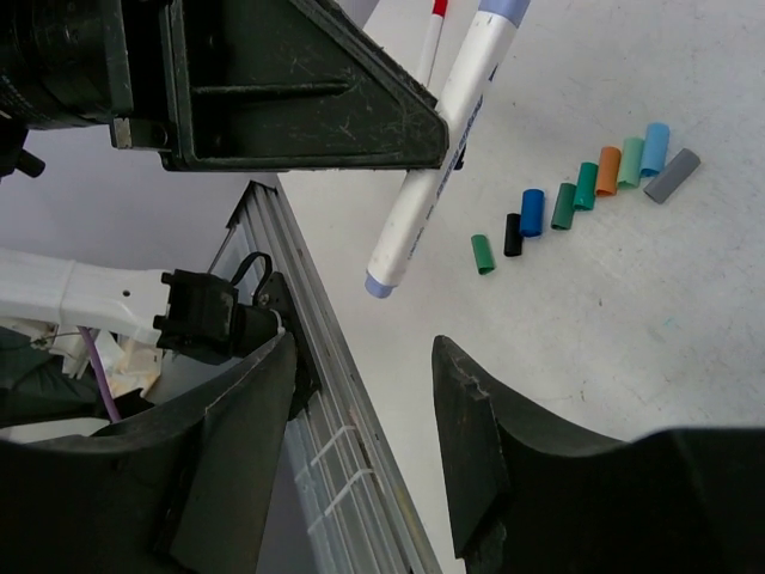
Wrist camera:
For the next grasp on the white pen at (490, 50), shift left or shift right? From what I can see, right.
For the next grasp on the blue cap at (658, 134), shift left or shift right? From what I can see, right.
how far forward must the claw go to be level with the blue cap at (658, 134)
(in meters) The blue cap at (658, 134) is 0.167 m ahead.
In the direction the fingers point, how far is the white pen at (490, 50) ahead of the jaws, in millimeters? Looks like 58 mm.
